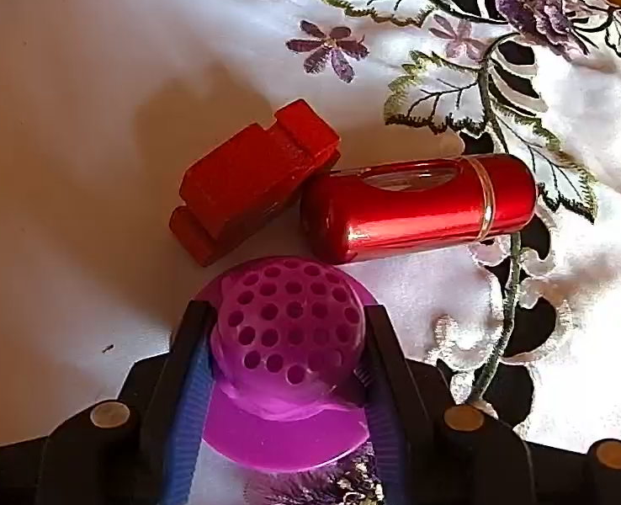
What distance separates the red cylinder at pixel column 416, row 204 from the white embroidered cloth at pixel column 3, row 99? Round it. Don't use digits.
Five inches
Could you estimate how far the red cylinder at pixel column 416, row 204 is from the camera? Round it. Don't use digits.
Five inches
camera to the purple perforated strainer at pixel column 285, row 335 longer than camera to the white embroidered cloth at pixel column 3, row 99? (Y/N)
N
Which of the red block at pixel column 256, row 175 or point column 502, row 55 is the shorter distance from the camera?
The red block at pixel column 256, row 175
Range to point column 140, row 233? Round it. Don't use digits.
Five inches
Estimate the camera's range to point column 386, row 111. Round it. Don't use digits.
Seven inches
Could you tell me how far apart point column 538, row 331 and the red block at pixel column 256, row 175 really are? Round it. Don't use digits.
Four inches
